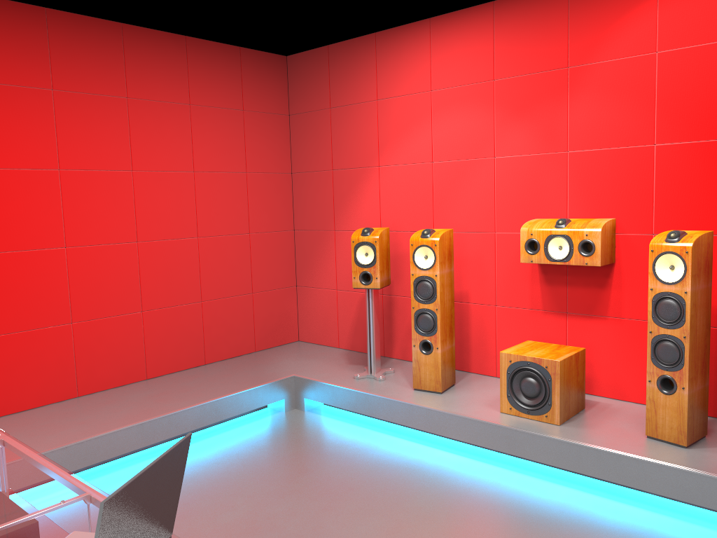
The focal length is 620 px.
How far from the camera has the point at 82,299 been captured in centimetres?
413

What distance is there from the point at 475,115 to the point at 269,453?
2.56 metres

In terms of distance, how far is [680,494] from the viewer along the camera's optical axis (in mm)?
2807

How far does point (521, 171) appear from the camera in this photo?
4.01 meters

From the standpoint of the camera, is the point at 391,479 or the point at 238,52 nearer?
the point at 391,479

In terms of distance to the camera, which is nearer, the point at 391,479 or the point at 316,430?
the point at 391,479

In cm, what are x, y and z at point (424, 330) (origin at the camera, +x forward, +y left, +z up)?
(397, -42, -39)

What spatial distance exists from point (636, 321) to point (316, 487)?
2057 mm

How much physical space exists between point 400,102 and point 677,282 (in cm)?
241

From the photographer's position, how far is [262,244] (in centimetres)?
525

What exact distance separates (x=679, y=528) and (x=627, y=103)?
2236 mm

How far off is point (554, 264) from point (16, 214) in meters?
3.35

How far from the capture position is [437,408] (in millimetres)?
3694

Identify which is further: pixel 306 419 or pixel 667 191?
pixel 306 419

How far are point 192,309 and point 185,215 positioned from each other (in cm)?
72

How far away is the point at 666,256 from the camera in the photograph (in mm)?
2996

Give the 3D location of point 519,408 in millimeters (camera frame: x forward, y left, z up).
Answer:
(3504, -907, -784)

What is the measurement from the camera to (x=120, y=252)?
14.1 ft

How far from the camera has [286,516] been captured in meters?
2.97

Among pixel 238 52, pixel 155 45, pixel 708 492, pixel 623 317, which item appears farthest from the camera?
pixel 238 52

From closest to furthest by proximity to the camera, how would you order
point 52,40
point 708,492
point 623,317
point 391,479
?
1. point 708,492
2. point 391,479
3. point 623,317
4. point 52,40

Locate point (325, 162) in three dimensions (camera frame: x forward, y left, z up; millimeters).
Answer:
(5168, 277, 883)

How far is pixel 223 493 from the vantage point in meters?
3.24
